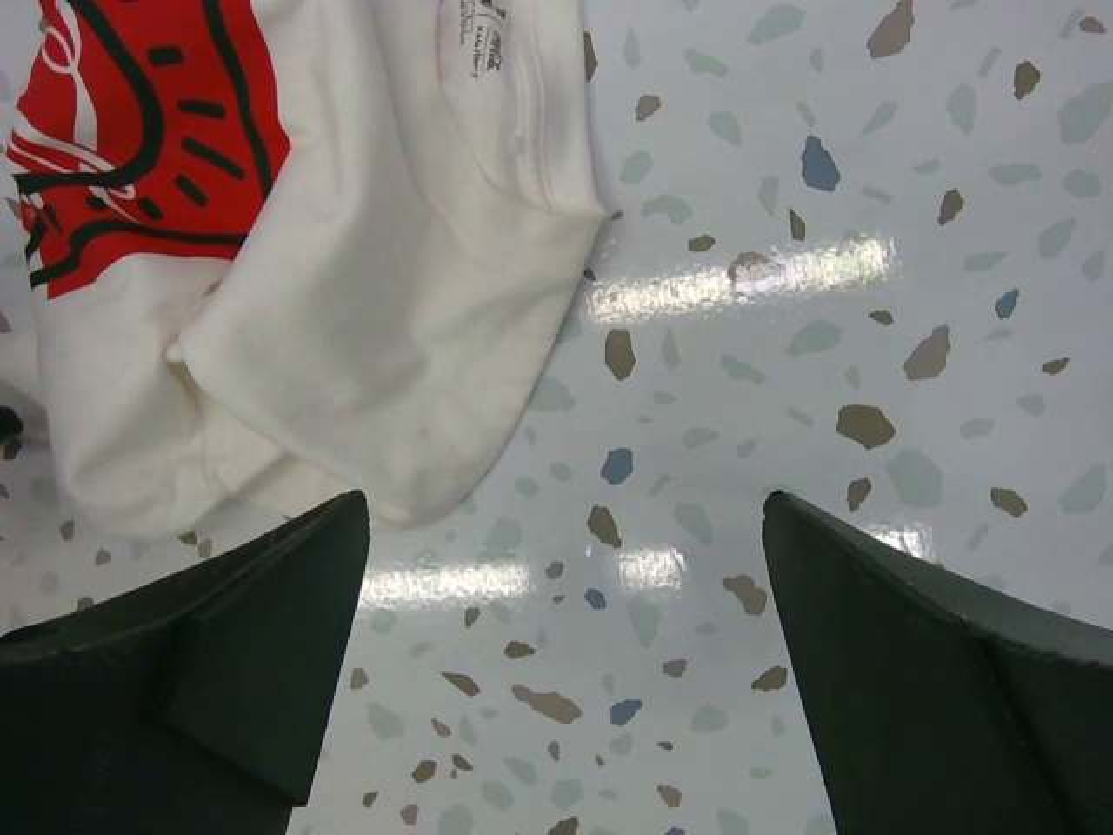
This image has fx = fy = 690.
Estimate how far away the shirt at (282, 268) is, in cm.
28.9
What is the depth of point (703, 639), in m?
0.278
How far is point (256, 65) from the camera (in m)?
0.247
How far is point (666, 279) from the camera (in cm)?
27.1
